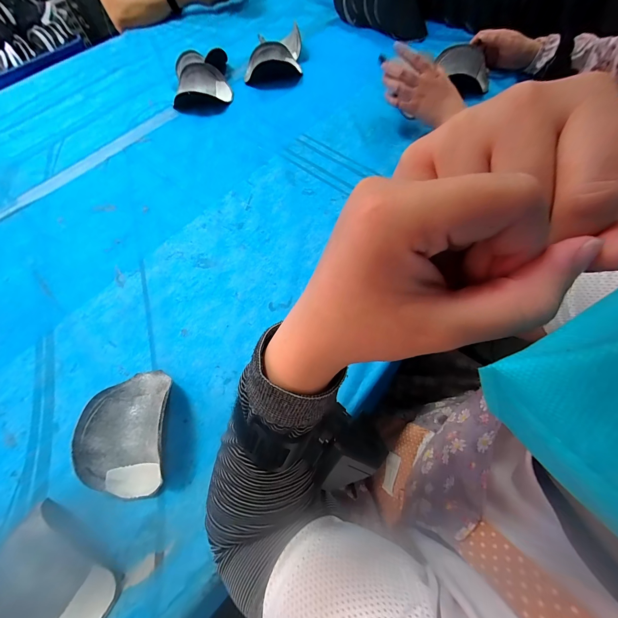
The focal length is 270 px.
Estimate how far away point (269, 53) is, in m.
0.634
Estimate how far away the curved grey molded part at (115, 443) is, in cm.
32.7
